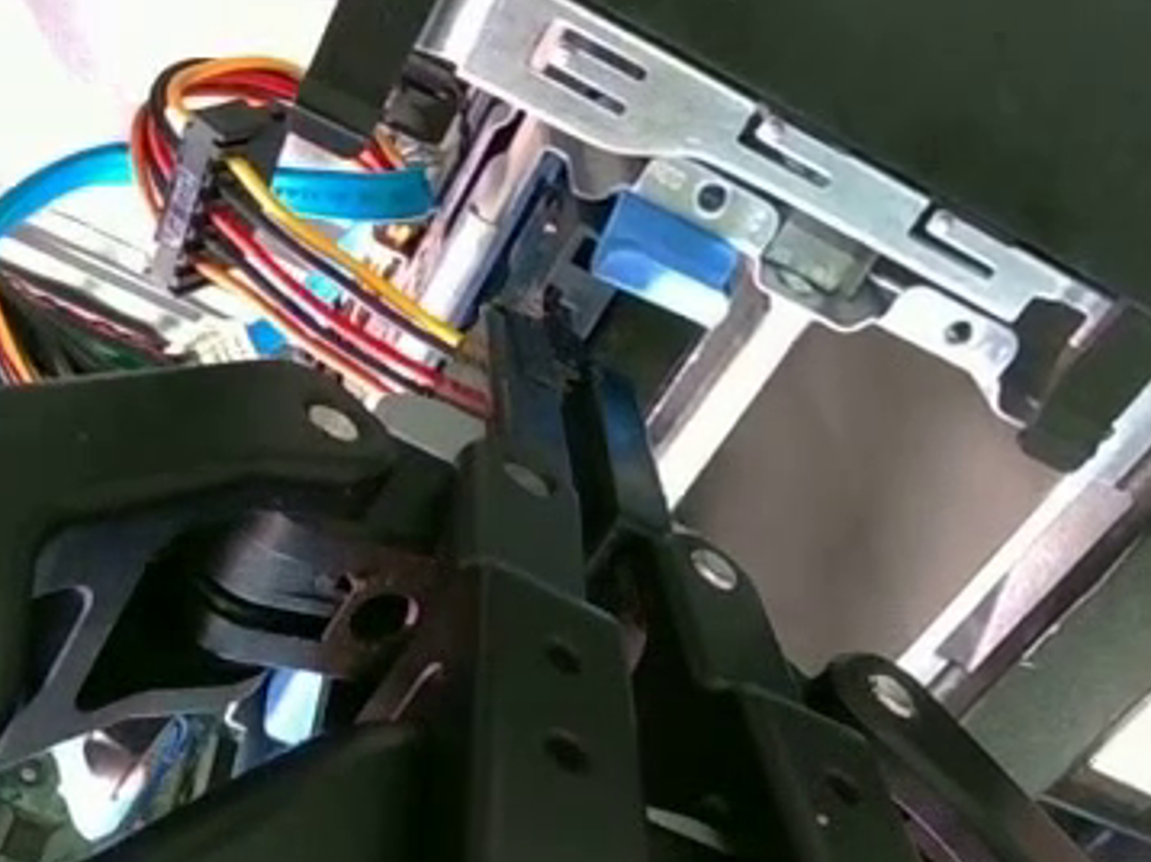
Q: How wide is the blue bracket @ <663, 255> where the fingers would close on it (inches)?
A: ~0.4 inches
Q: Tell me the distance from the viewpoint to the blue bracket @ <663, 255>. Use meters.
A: ~0.149 meters
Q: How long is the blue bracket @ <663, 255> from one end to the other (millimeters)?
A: ~17 millimeters
